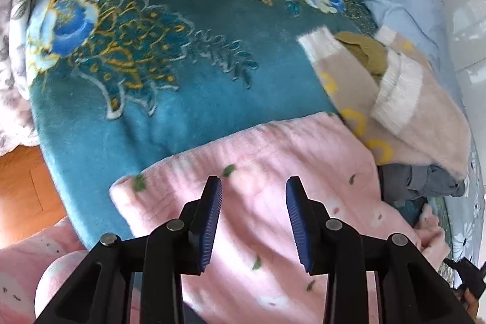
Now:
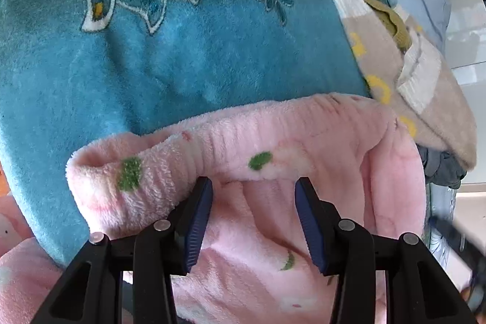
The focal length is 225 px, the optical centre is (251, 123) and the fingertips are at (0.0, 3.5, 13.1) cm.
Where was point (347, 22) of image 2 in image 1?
[317, 65]
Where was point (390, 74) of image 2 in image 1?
[365, 103]
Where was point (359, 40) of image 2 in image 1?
[331, 79]
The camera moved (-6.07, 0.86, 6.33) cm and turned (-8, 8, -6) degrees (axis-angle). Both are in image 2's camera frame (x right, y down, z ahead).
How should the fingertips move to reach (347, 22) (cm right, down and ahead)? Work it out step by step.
Match in image 1: (317, 65)
Lens distortion: too large to triangulate
Depth by eye: about 25.8 cm
Right of the camera: about 12.7 cm
Down from the camera: about -13.3 cm
From the fingertips = (right, down, depth) - fingertips = (12.7, -13.3, 25.8) - (0.0, 3.5, 13.1) = (12.7, -16.8, 12.7) cm
Between the fingers? no
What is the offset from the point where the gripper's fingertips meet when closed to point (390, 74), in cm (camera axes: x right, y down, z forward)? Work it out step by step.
Match in image 1: (365, 103)
Lens distortion: too large to triangulate
Depth by eye: about 26.7 cm
Right of the camera: about 19.5 cm
Down from the camera: about -6.9 cm
From the fingertips = (right, down, depth) - fingertips = (19.5, -6.9, 26.7) - (0.0, 3.5, 13.1) = (19.5, -10.4, 13.6) cm
Between the fingers? no
